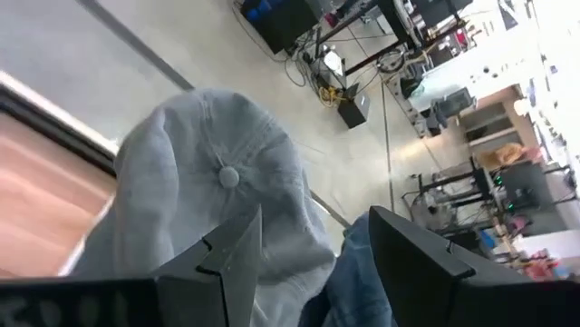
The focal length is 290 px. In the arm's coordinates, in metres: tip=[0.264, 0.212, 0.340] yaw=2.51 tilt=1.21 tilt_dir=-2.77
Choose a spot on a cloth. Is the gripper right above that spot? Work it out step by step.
Cloth: at (351, 304)
Where the gripper would land: (8, 299)
Gap right in the image: about 0.196 m
Gap up in the image: about -0.005 m
Image right, in the arm's axes = (cos(yaw), sin(yaw)) = (cos(2.51), sin(2.51)) = (-0.807, 0.590)
Image up, in the arm's axes = (-sin(yaw), cos(yaw)) = (-0.590, -0.807)
Move = gap right * image right + gap up * image up = 0.196 * (-0.807, 0.590) + (-0.005) * (-0.590, -0.807) = (-0.155, 0.120) m
Target = tip + move = (0.264, 0.212) + (-0.155, 0.120) = (0.109, 0.332) m
Length of the move = sqrt((-0.155)^2 + 0.120^2) = 0.196 m
Lined up (within 0.02 m)? 0.196 >= 0.02, so no
